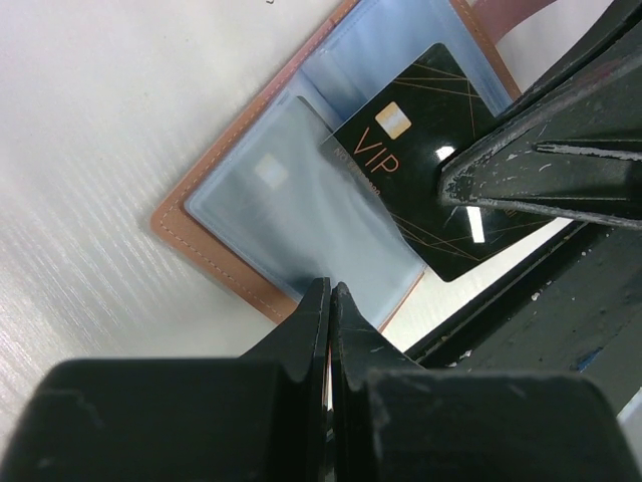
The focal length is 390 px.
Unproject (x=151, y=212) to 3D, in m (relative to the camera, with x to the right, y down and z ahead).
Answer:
(-0.059, -0.010, 0.131)

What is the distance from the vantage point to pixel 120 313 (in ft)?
0.428

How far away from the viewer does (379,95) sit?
13.3 centimetres

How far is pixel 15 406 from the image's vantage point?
12.0cm

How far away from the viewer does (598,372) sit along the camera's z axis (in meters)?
0.242

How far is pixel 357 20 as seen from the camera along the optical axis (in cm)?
15.2

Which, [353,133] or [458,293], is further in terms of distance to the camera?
[458,293]

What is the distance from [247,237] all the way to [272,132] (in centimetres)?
3.9

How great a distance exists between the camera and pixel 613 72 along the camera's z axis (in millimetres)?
113

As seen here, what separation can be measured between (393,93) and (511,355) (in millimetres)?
158

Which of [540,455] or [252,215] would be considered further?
[252,215]

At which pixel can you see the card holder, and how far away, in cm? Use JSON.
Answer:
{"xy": [251, 211], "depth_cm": 14.1}

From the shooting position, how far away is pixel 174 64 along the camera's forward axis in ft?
0.424

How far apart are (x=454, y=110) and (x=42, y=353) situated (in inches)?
6.15

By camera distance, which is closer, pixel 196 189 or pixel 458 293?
pixel 196 189

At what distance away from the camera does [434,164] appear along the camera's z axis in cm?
14.5

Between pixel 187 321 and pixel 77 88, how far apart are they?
8.3cm

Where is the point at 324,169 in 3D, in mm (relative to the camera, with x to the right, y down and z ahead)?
(-1, -27, 149)

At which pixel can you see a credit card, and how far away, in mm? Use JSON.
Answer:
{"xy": [431, 100], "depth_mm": 133}
